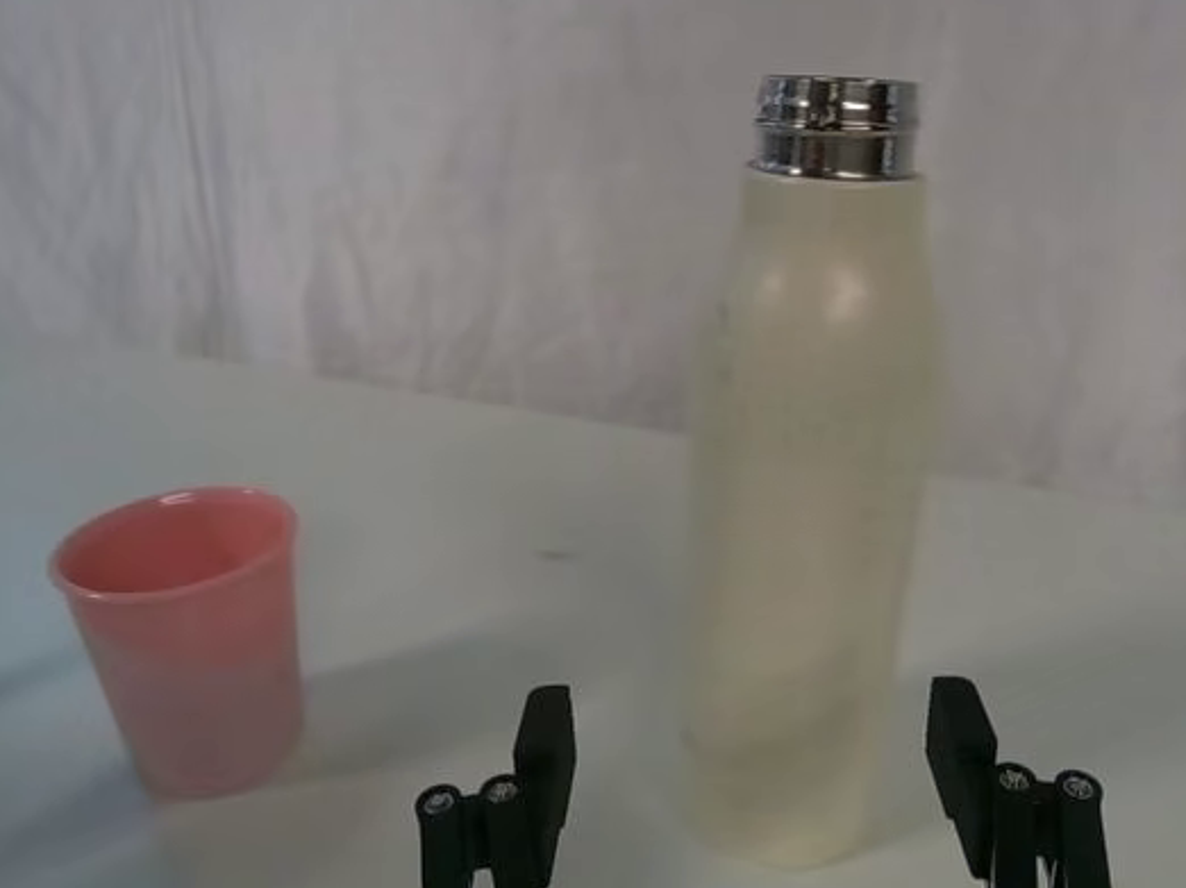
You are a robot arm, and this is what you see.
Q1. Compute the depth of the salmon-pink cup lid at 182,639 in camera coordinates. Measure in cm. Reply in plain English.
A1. The salmon-pink cup lid at 182,639 is at a depth of 26.0 centimeters.

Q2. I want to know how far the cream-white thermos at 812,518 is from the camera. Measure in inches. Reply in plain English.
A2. The cream-white thermos at 812,518 lies at roughly 8.8 inches from the camera.

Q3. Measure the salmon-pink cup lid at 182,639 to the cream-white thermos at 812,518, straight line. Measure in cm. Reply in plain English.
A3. The direct distance between the salmon-pink cup lid at 182,639 and the cream-white thermos at 812,518 works out to 18.8 centimeters.

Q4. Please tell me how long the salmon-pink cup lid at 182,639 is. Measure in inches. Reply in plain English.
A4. In the real world, the longest dimension of the salmon-pink cup lid at 182,639 is about 4.0 inches.

